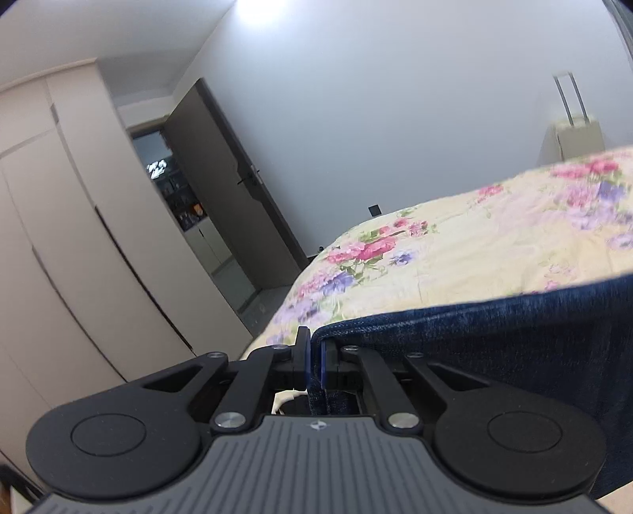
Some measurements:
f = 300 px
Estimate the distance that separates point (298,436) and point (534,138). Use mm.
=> They're about 2156 millimeters apart.
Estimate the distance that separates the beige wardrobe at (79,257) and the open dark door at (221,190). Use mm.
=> They're about 1504 millimeters apart.
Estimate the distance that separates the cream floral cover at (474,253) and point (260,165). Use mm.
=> They're about 2133 millimeters apart.
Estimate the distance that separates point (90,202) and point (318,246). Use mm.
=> They're about 1850 millimeters apart.
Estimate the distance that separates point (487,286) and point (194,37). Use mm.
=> They're about 2781 millimeters apart.
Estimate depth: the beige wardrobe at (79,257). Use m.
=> About 1.127 meters.
